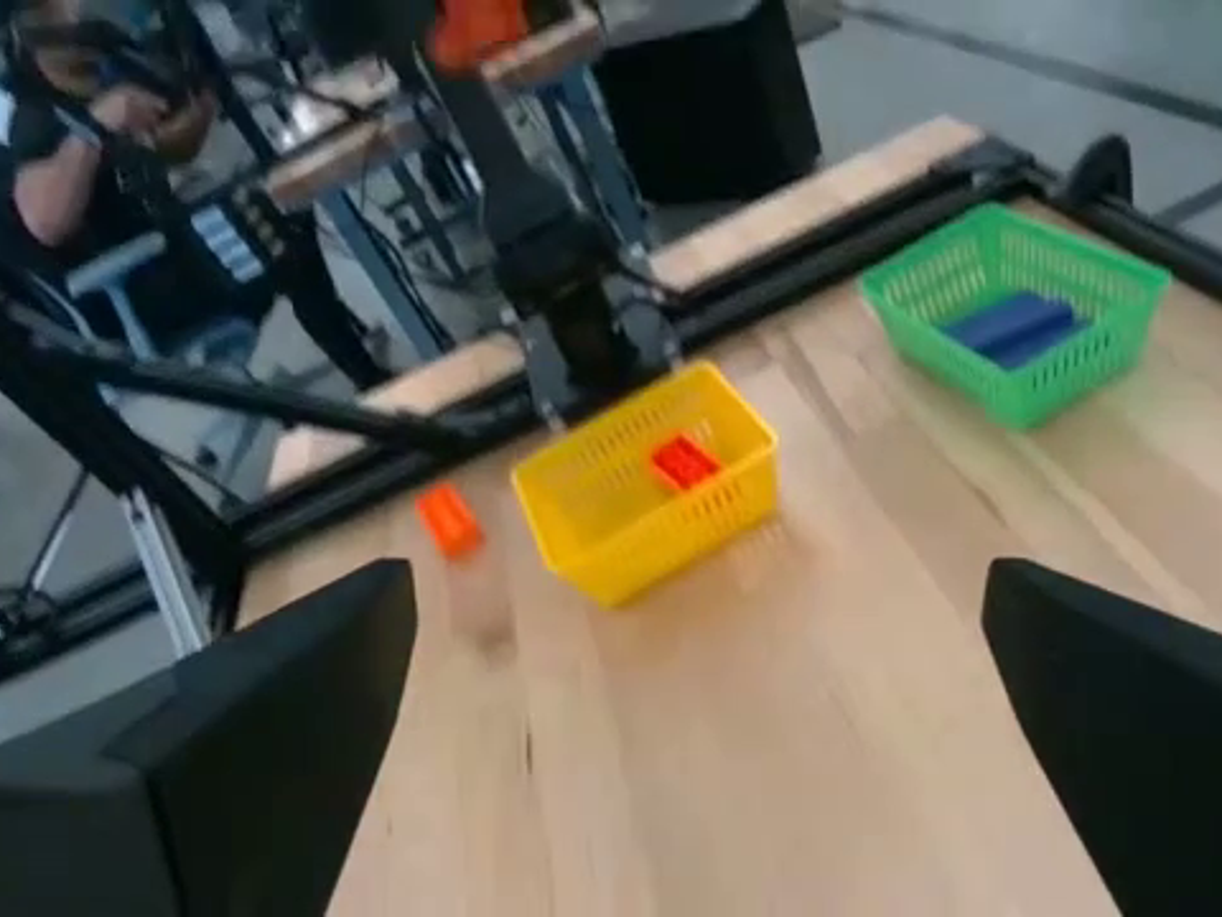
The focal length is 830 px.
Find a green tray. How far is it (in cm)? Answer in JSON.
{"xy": [1017, 312], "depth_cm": 53.0}
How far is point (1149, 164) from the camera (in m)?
2.088
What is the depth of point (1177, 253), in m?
0.520
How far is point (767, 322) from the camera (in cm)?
66.6
